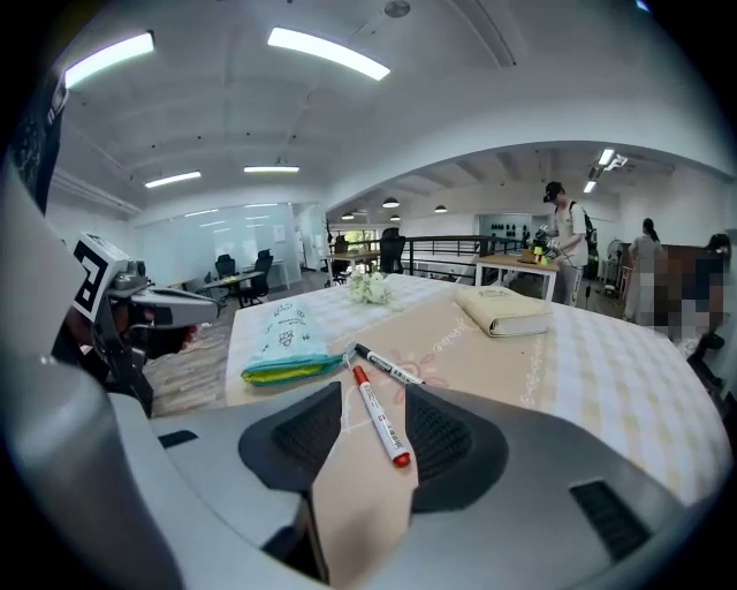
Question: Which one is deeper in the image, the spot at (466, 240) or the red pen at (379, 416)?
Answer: the spot at (466, 240)

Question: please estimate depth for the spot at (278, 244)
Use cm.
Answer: roughly 468.5 centimetres

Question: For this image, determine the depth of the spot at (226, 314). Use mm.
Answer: roughly 2942 millimetres

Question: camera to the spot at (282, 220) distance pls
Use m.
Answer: roughly 4.673 metres

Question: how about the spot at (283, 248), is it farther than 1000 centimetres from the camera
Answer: no

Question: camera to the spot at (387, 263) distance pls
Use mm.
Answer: roughly 2670 millimetres

